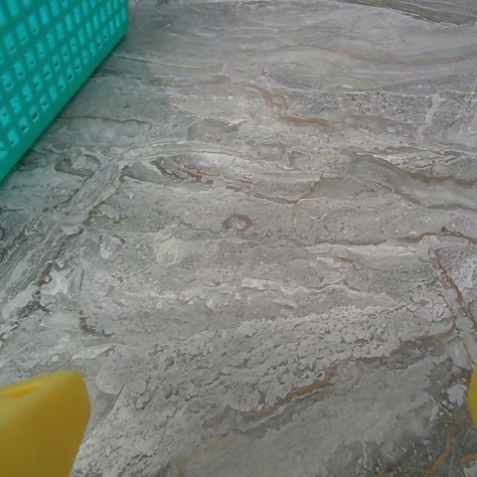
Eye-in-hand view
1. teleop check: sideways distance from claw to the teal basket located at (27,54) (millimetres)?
Left 129 mm
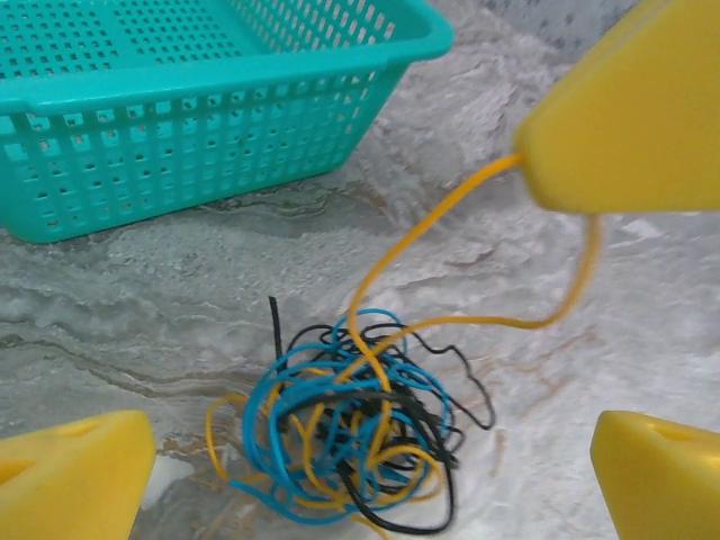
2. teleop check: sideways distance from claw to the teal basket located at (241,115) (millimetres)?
Left 60 mm
